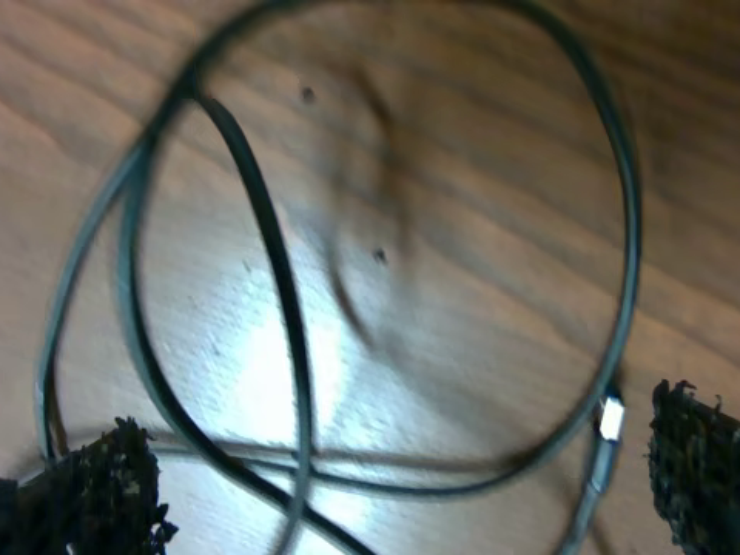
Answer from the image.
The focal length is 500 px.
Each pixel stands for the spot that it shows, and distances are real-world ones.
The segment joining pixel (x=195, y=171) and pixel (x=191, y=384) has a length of 76 millimetres.
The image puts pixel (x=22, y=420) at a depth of 199 millimetres.
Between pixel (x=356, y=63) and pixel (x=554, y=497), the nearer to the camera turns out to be pixel (x=356, y=63).
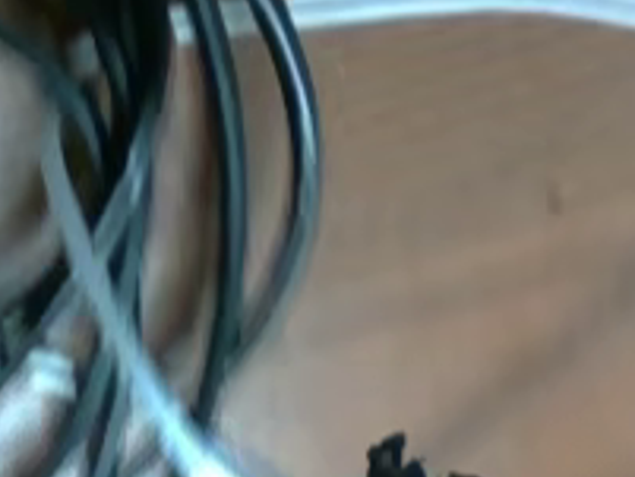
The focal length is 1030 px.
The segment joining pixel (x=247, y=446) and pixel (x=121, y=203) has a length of 57 millimetres.
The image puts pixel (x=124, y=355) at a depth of 173 millimetres.
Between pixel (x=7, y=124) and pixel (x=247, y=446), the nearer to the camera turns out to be pixel (x=7, y=124).
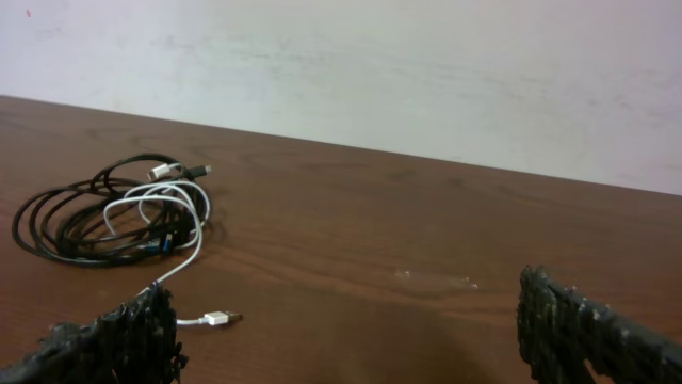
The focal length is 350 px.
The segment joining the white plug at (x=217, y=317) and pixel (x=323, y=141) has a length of 410 millimetres.
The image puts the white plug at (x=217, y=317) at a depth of 278 millimetres.
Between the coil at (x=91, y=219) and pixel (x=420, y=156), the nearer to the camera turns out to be the coil at (x=91, y=219).
